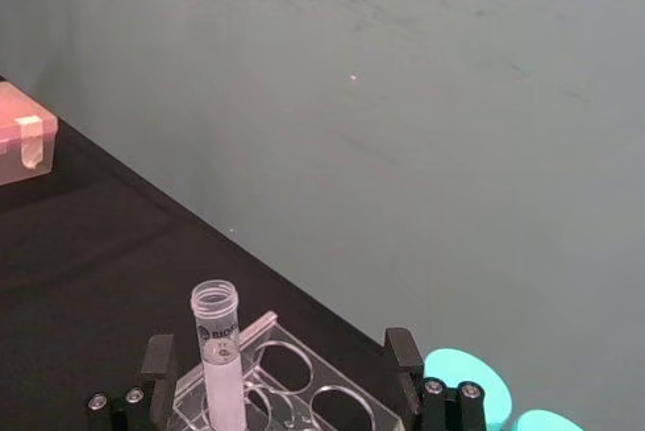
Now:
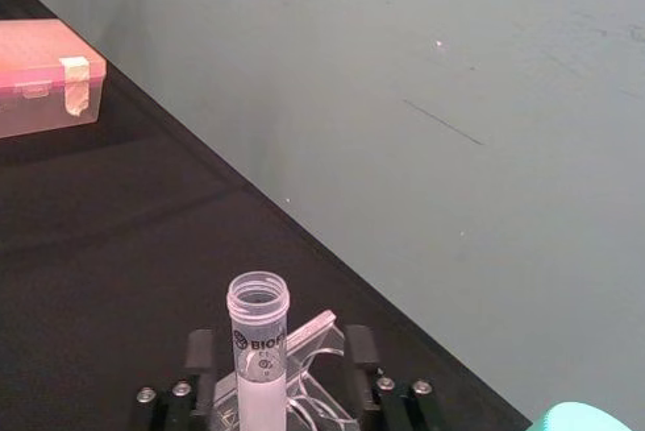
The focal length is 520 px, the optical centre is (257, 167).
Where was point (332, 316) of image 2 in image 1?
[274, 316]
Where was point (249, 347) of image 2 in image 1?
[211, 337]
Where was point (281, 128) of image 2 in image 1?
[218, 162]
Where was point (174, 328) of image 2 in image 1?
[142, 347]
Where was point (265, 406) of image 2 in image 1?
[226, 384]
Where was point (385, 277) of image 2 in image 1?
[326, 292]
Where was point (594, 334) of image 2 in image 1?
[508, 320]
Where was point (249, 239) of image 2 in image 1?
[200, 265]
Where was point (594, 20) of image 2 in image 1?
[476, 52]
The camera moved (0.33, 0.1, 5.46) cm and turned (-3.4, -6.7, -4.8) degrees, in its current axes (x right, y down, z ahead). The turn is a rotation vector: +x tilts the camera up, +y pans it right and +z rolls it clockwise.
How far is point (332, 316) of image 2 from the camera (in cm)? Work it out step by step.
In image 1: (274, 316)
Lens distortion: small
Without the rotation = (274, 316) rotated by (3.4, 6.7, 4.8) degrees = (323, 288)
Shift in y = 288 − 316 = -28 px
Pixels from centre = 288 − 167 = 121 px
Depth = (focal length × move down − pixels from centre × move ahead) / shift = (520 × 0.1 − 121 × 5.46) / (-28) = (52 − 660.66) / (-28) = -608.66 / (-28) = 21.7 cm
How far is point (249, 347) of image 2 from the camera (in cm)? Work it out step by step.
In image 1: (211, 337)
Lens distortion: small
Without the rotation = (211, 337) rotated by (3.4, 6.7, 4.8) degrees = (260, 301)
Shift in y = 301 − 347 = -46 px
Pixels from centre = 301 − 167 = 134 px
Depth = (focal length × move down − pixels from centre × move ahead) / shift = (520 × 0.1 − 134 × 5.46) / (-46) = (52 − 731.64) / (-46) = -679.64 / (-46) = 14.8 cm
